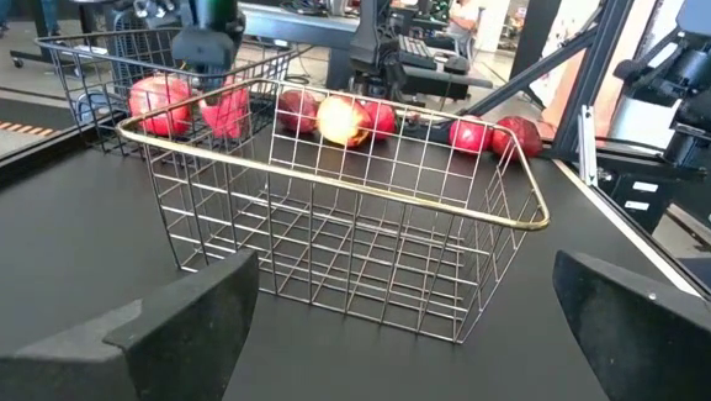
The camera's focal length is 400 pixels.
pixel (53, 125) observed depth: 2622mm
pixel (672, 328) z-depth: 68mm
camera-to-pixel (590, 53) distance: 649mm
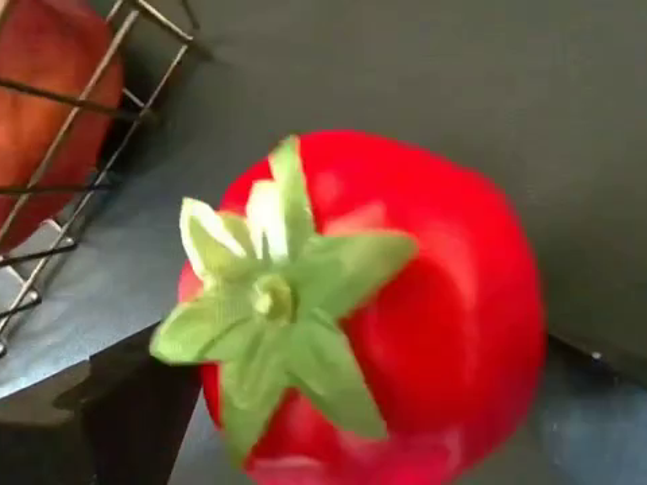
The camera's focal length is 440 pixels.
pixel (61, 314) observed depth: 146mm
pixel (219, 97) z-depth: 129mm
camera-to-pixel (250, 208) distance: 70mm
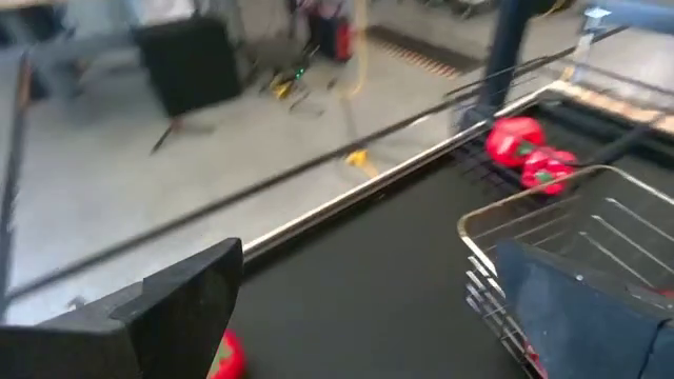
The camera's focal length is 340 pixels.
pixel (115, 278) observed depth: 1453mm
pixel (64, 166) z-depth: 2063mm
camera-to-pixel (122, 130) distance: 2341mm
